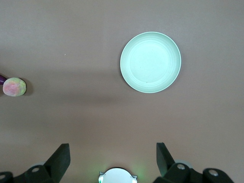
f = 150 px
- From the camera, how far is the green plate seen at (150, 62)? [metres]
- 0.568 m
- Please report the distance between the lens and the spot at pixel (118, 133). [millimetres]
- 662 mm
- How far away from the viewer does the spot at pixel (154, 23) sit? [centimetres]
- 53.3 cm
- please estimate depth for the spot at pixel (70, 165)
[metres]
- 0.726 m
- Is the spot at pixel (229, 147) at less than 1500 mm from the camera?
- Yes
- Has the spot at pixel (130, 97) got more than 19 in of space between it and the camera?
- Yes
